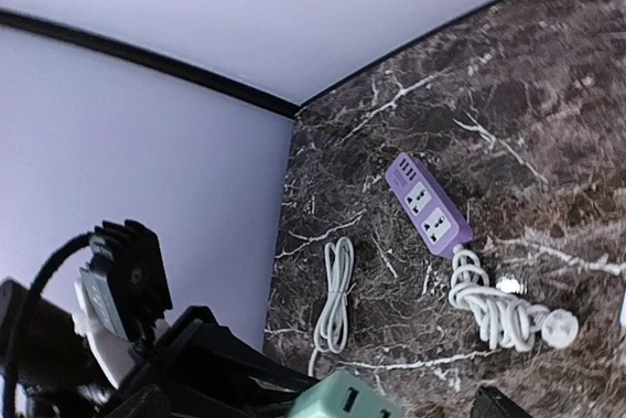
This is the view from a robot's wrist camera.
1. On which side should I place a label so it stays clear of the purple power strip, left or right?
left
2. Swiping the purple power strip away from the gripper: left or right, from the camera's view?
right
